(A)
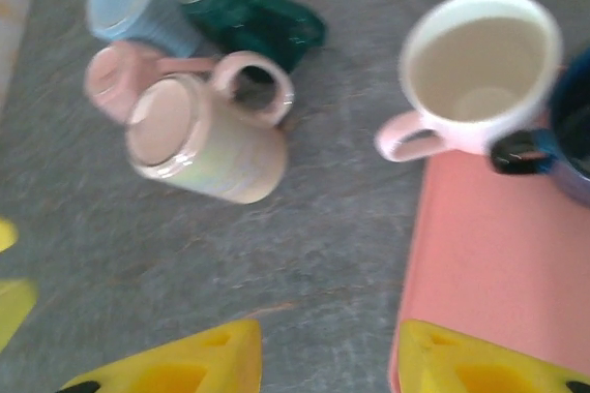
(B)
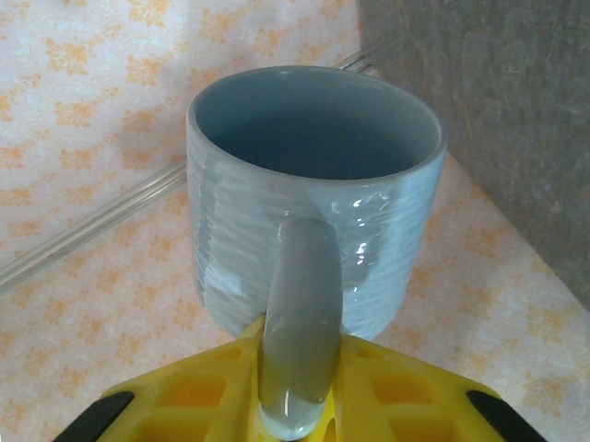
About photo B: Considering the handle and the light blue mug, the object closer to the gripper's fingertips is the handle.
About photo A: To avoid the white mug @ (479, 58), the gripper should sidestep left.
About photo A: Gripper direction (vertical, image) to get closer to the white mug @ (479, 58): up.
